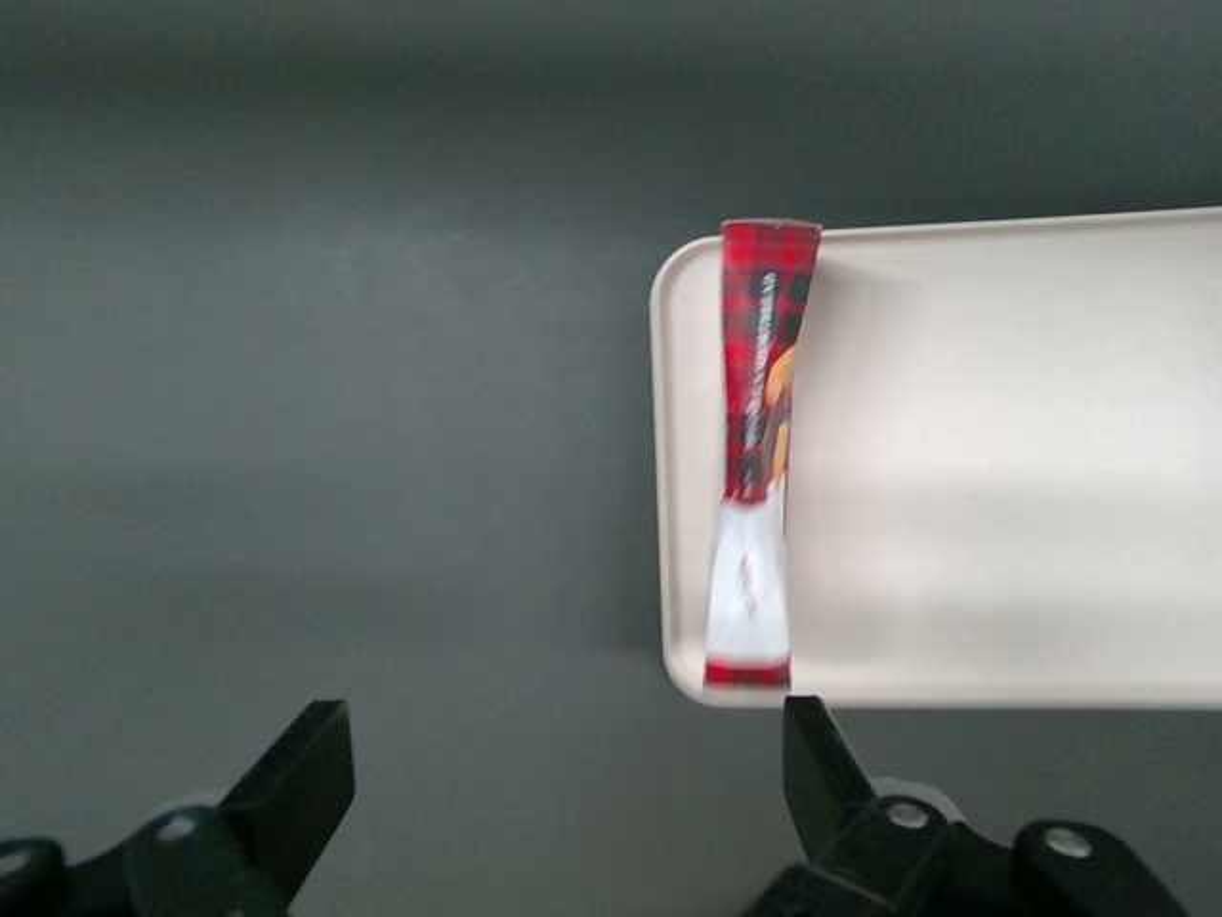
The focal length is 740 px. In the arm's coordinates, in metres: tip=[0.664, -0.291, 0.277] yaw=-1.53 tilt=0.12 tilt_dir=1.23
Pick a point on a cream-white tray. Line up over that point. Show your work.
Cream-white tray: at (1003, 539)
Where the gripper would land: (645, 502)
Gap right in the image ≈ 0.197 m
Gap up in the image ≈ -0.018 m
Image right, in the arm's axes = (cos(yaw), sin(yaw)) = (cos(-1.53), sin(-1.53)) = (0.041, -0.999)
Image up, in the arm's axes = (-sin(yaw), cos(yaw)) = (0.999, 0.041)
Move = gap right × image right + gap up × image up = 0.197 × (0.041, -0.999) + (-0.018) × (0.999, 0.041) = (-0.010, -0.198) m
Target = tip + move = (0.664, -0.291) + (-0.010, -0.198) = (0.654, -0.489) m
Length of the move = √((-0.010)² + (-0.198)²) = 0.198 m
Lined up already (within 0.02 m)? 0.198 ≥ 0.02, so no
